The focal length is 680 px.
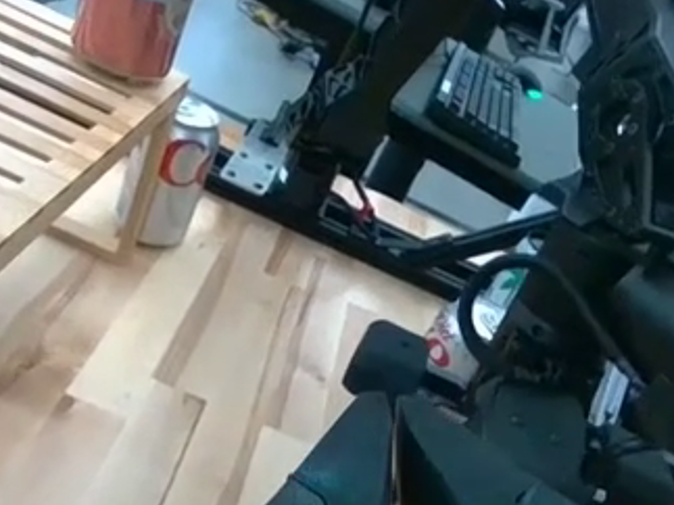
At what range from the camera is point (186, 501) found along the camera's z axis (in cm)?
40.7

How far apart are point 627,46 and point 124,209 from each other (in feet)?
1.328

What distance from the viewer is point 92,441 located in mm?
414

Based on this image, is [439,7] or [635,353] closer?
[635,353]

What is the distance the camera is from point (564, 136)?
1248 millimetres

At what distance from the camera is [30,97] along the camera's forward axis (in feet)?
1.256

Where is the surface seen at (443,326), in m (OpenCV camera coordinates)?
(0.077, 0.054, 0.488)

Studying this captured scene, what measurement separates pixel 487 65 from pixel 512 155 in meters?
0.378

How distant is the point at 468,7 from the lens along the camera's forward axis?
0.540m

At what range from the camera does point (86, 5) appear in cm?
42.4

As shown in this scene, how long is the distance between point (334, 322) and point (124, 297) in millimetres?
192

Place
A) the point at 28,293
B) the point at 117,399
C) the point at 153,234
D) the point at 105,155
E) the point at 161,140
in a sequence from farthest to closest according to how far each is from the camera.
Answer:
the point at 153,234 → the point at 161,140 → the point at 28,293 → the point at 117,399 → the point at 105,155

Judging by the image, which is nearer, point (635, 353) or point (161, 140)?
point (635, 353)

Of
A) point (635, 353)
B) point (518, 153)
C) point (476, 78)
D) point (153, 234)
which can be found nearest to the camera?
point (635, 353)

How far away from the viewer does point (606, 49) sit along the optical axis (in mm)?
348

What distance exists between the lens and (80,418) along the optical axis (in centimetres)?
42.5

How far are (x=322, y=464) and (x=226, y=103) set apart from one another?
120.91 inches

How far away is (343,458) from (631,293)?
0.253 m

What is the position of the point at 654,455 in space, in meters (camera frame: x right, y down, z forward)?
(0.165, 0.106, 0.344)

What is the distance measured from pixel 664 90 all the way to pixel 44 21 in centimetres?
38.9

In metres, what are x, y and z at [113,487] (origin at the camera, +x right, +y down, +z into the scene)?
(-0.134, 0.141, 0.394)

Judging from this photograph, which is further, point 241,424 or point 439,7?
point 439,7

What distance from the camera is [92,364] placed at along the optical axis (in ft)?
1.523
